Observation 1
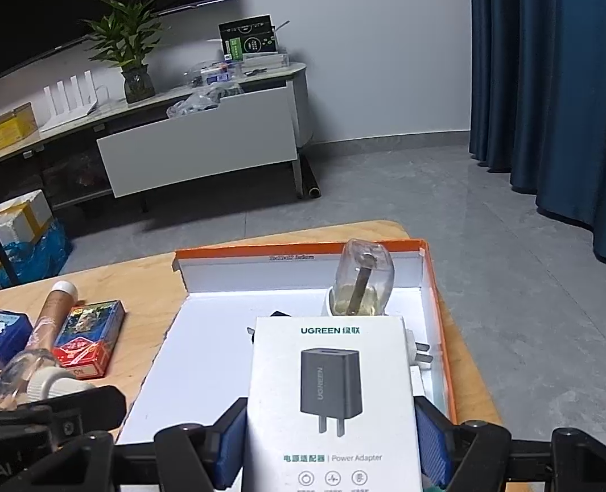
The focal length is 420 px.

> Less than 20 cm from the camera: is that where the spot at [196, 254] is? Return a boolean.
False
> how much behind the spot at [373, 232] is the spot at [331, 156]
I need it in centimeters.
From the camera, the spot at [331, 156] is more distant than the spot at [373, 232] by 135.1 cm.
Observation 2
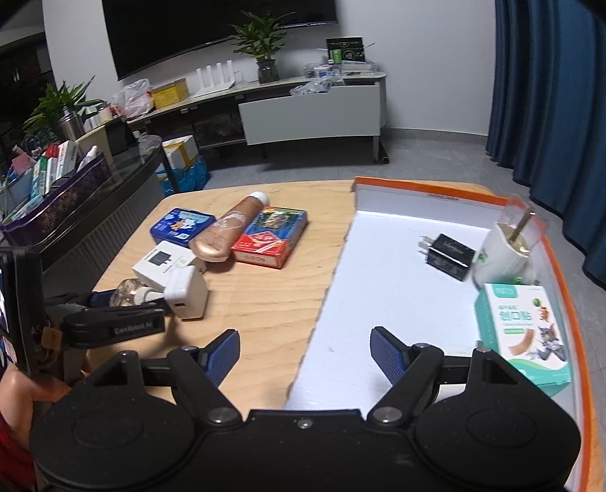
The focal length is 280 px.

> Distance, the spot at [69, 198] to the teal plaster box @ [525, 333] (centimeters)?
The Euclidean distance from the spot at [69, 198] to the teal plaster box @ [525, 333] measures 65.4 cm.
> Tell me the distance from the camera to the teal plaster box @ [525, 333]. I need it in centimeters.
From the lens, the teal plaster box @ [525, 333] is about 16.7 cm away.
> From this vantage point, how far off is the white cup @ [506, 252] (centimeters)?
The z-distance from the camera to the white cup @ [506, 252] is 19.7 cm.
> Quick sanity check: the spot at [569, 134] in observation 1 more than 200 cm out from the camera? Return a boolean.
False
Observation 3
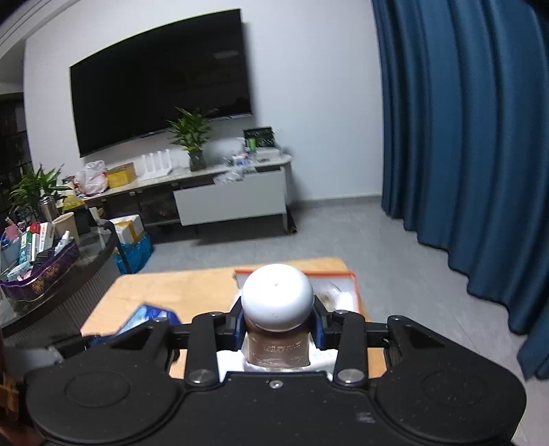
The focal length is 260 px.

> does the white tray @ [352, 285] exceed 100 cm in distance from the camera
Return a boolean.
False
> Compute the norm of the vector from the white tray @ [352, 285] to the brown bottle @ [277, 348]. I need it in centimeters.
In the real scene, the white tray @ [352, 285] and the brown bottle @ [277, 348] are separated by 36.1 cm, point to point.
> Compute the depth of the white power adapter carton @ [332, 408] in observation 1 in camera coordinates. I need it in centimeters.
Measured from the camera, the white power adapter carton @ [332, 408] in observation 1 is 12.1 cm away.
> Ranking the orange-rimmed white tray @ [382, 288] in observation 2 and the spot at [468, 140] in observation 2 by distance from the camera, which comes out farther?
In terms of distance to the camera, between the orange-rimmed white tray @ [382, 288] in observation 2 and the spot at [468, 140] in observation 2 the larger belongs to the spot at [468, 140] in observation 2.
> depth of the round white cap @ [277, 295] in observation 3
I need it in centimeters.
Relative to the camera, the round white cap @ [277, 295] in observation 3 sits at a depth of 10.1 cm.
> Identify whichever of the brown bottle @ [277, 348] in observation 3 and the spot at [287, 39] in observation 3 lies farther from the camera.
Of the brown bottle @ [277, 348] in observation 3 and the spot at [287, 39] in observation 3, the more remote from the camera is the spot at [287, 39] in observation 3.
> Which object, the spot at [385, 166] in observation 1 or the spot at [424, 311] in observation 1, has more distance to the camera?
When the spot at [385, 166] in observation 1 and the spot at [424, 311] in observation 1 are compared by camera distance, the farther is the spot at [385, 166] in observation 1.
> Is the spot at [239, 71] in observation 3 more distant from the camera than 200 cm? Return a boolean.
False
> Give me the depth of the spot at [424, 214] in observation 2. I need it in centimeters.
The depth of the spot at [424, 214] in observation 2 is 32.5 cm.
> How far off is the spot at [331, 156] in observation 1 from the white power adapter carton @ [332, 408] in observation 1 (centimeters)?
The estimated distance from the spot at [331, 156] in observation 1 to the white power adapter carton @ [332, 408] in observation 1 is 175.3 cm.
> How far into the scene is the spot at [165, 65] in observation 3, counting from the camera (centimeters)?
The spot at [165, 65] in observation 3 has a depth from the camera of 129.6 cm.
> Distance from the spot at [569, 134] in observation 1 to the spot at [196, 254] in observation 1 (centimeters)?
The spot at [196, 254] in observation 1 and the spot at [569, 134] in observation 1 sit about 116.0 cm from each other.
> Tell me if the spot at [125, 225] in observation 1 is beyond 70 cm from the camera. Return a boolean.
True
